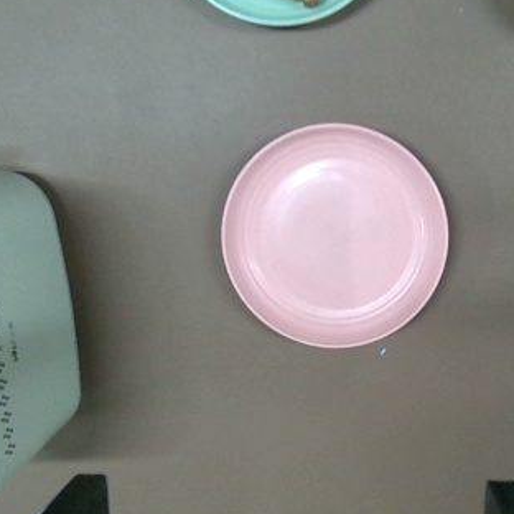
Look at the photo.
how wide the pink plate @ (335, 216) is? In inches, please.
7.8 inches.
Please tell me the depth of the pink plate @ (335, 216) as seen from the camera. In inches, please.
22.7 inches.
